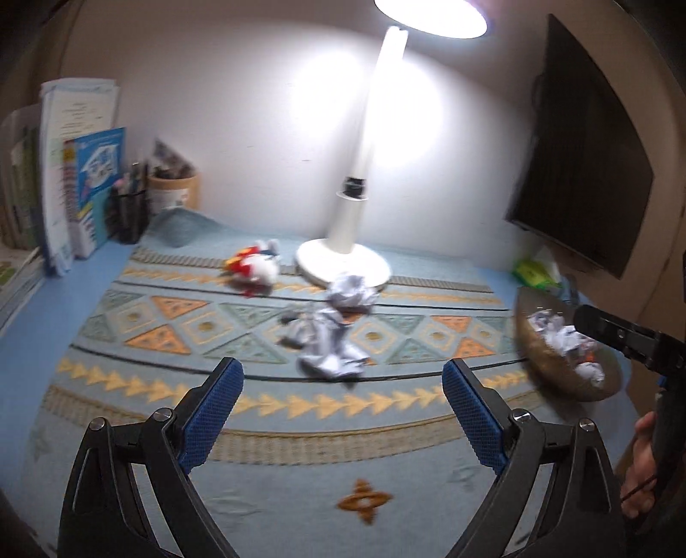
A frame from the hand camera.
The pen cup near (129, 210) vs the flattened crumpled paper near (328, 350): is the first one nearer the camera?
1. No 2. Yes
1. No
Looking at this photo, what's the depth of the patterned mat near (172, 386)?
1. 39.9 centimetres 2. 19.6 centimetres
2. 19.6 centimetres
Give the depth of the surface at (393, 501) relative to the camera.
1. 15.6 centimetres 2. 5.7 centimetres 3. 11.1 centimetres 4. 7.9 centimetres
1. 15.6 centimetres
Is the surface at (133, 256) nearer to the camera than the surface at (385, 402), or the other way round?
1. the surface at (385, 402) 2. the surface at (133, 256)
1. the surface at (385, 402)
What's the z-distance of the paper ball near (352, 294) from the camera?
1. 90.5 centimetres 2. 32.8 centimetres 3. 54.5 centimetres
2. 32.8 centimetres
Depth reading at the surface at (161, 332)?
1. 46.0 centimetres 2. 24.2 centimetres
2. 24.2 centimetres
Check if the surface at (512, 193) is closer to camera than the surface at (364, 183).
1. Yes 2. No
2. No
